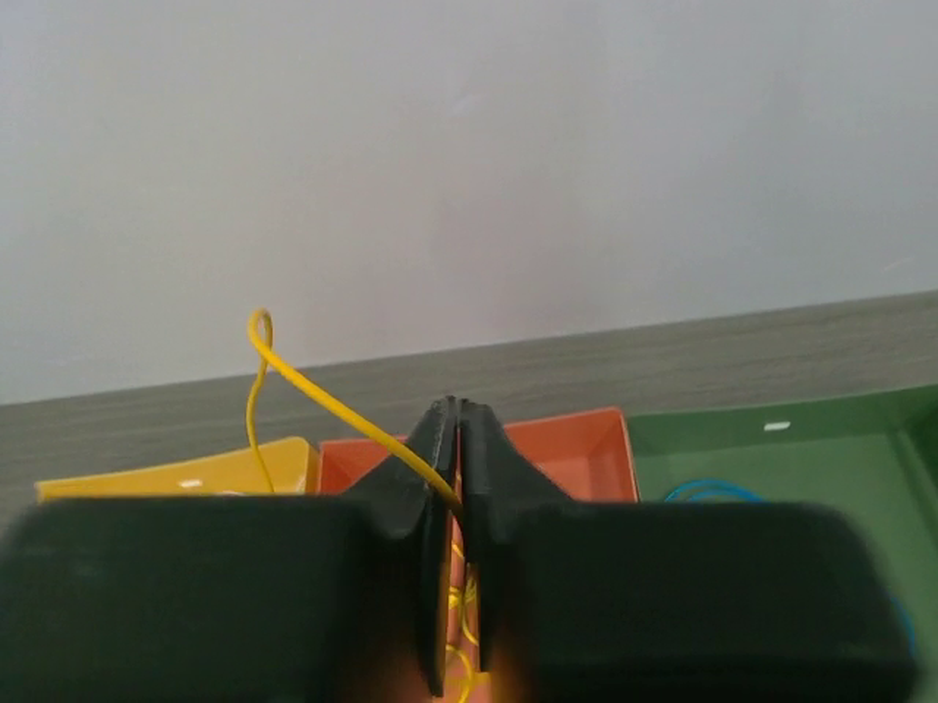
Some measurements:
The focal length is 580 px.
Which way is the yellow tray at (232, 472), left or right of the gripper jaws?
left
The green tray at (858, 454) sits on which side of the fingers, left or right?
right
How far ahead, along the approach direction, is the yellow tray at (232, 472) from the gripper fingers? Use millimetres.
about 96 millimetres
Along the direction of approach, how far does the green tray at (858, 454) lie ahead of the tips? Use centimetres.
about 9.8 centimetres
